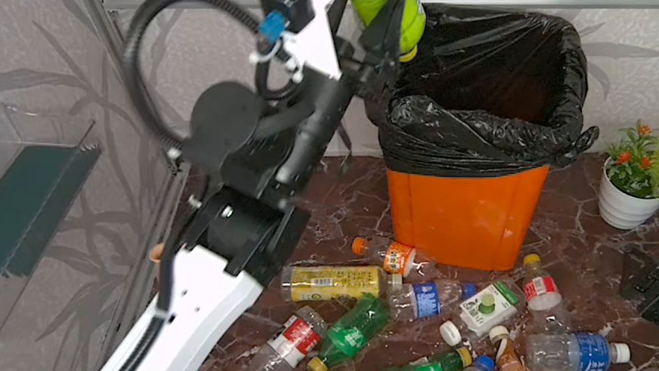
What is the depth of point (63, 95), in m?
0.902
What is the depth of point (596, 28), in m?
1.039
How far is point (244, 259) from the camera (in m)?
0.441
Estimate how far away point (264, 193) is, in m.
0.436
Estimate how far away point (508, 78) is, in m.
0.987
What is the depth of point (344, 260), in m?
1.058
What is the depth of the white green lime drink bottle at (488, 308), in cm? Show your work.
Opposite edges: (461, 325), (514, 290)
Actual size ≈ 11.3 cm
Apparent size = sqrt((514 - 461)^2 + (325 - 290)^2) = 64 px
Focal length ≈ 550 px
Depth = focal length * actual size / apparent size = 550 * 11.3 / 64 = 97.1 cm
